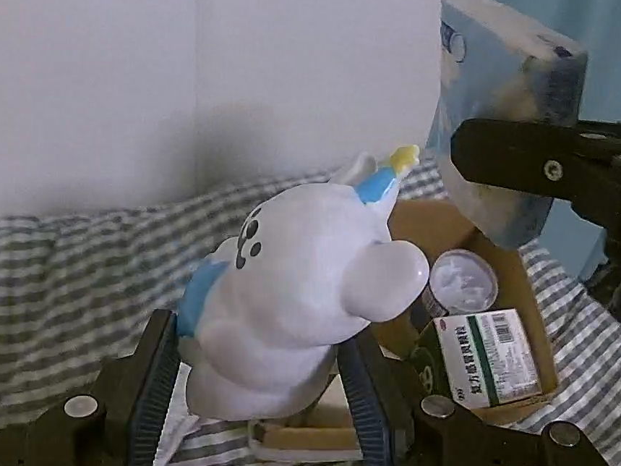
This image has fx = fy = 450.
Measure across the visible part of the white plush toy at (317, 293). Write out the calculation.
True span ~ 3.9 cm
Endpoints: (245, 221), (357, 332)
Span in the image = sqrt((357 - 245)**2 + (332 - 221)**2) = 158 px
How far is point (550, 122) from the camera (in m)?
0.085
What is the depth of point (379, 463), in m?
0.073
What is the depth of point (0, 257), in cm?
38.6
